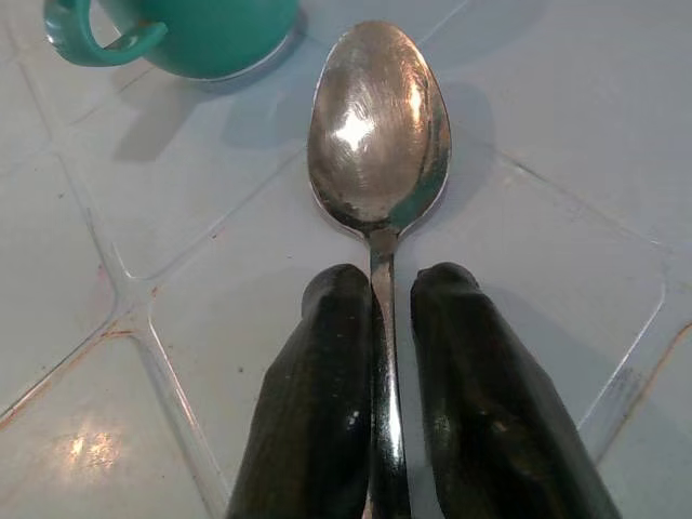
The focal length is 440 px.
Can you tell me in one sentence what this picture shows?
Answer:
Two dark gripper fingers are on either side of the handle of a shiny metal spoon on a pale tiled surface, with part of a teal, handled cup behind it.
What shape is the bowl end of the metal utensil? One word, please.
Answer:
Oval
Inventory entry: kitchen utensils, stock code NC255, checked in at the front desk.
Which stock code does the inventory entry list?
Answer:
Stock code NC255
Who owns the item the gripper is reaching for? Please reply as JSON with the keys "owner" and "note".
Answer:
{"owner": null, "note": "The photo can't show who owns it."}
Report the depth value at the spoon @ [380, 119]. Measure in cm. Roughly is fine.
Answer:
12
